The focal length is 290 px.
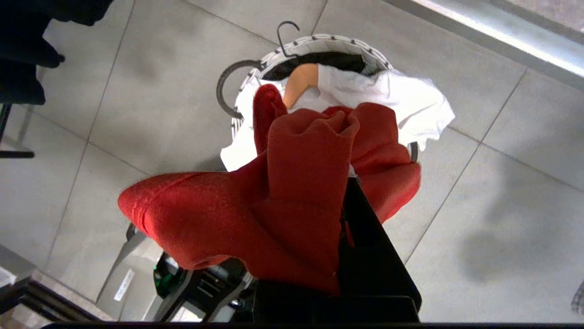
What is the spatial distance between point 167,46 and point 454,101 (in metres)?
0.93

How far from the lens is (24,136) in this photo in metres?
1.15

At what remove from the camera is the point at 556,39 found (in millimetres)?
644

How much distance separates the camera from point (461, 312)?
3.106 ft

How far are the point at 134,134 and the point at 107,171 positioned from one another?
7.40 inches

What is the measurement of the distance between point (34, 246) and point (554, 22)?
182.5 centimetres

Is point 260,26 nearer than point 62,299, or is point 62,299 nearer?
point 260,26

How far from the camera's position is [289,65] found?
628mm

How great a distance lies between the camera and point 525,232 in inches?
34.71

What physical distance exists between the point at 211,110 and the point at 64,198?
0.72 metres

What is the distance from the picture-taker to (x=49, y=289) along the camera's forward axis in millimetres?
1195

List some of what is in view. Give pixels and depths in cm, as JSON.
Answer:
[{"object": "basket", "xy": [319, 43], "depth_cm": 59.1}, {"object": "crumpled white cloth", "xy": [401, 105], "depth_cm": 54.3}]

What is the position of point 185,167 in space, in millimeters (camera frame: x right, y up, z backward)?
(-382, -7, -1031)

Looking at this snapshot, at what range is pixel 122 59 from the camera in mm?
1028

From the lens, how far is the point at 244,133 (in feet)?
2.05

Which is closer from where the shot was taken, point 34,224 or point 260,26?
point 260,26

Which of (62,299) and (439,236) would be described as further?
(62,299)

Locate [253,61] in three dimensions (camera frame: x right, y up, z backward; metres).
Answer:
(-0.082, 0.209, -0.596)
